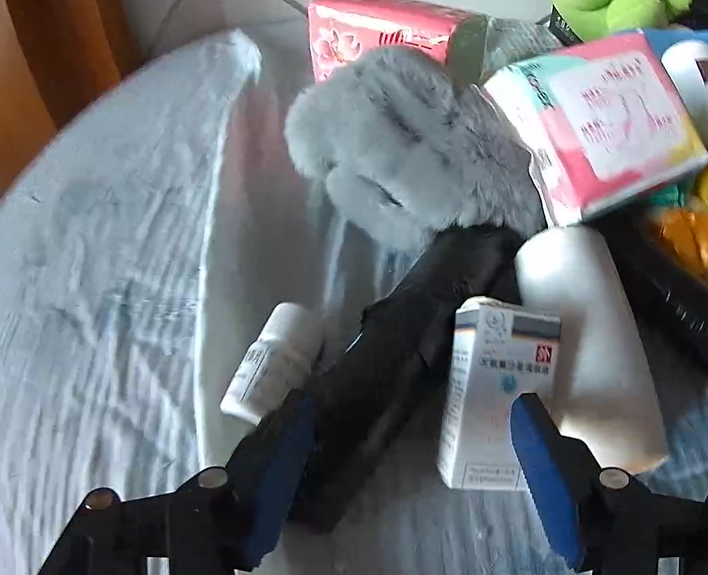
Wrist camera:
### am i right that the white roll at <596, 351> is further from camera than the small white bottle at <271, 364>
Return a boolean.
false

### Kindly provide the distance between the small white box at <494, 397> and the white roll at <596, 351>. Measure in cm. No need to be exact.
My estimate is 4 centimetres.

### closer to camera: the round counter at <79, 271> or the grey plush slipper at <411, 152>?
The nearer one is the grey plush slipper.

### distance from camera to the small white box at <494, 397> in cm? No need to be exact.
Somewhere near 12 centimetres.

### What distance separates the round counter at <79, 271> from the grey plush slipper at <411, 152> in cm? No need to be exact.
About 22 centimetres apart.

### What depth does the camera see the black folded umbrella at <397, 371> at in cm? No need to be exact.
14 centimetres.

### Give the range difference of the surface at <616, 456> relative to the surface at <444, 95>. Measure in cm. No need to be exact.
Depth difference is -5 centimetres.

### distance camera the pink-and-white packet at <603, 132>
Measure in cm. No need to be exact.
Estimated at 13 centimetres.

